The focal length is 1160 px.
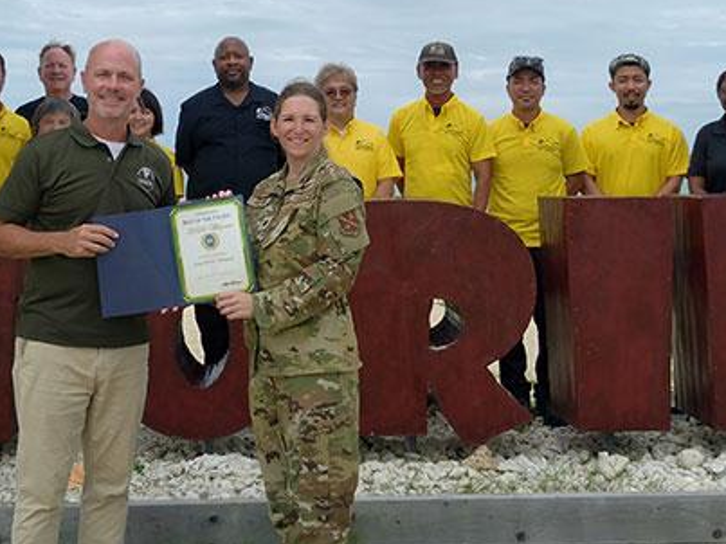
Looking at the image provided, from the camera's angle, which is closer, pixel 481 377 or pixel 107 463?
pixel 107 463

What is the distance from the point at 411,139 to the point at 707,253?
6.65 feet

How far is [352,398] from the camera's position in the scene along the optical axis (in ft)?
14.0

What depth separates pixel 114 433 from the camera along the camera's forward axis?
4.37 m

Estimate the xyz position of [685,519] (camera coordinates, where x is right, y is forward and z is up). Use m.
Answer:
(1.48, 5.43, -1.13)

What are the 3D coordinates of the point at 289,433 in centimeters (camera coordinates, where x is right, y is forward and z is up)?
(-27, 422, -58)

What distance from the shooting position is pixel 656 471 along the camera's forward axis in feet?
19.7

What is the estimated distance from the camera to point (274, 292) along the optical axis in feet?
13.4

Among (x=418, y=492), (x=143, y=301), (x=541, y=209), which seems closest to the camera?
(x=143, y=301)

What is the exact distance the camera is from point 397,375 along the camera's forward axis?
241 inches

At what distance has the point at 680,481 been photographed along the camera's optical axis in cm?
584

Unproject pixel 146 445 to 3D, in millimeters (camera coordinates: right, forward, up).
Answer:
(-1261, 6794, -1009)

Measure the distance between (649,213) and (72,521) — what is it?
326 cm

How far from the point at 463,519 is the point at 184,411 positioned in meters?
1.68

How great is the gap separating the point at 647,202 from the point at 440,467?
5.73ft

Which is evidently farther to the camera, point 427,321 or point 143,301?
point 427,321

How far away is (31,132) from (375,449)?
2890 millimetres

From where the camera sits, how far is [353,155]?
6.92 m

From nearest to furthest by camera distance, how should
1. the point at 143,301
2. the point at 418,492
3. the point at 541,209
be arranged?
the point at 143,301, the point at 418,492, the point at 541,209

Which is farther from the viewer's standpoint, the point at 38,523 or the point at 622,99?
the point at 622,99

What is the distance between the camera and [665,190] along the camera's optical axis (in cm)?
745

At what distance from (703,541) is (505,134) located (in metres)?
2.90

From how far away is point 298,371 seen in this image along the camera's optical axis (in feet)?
13.6
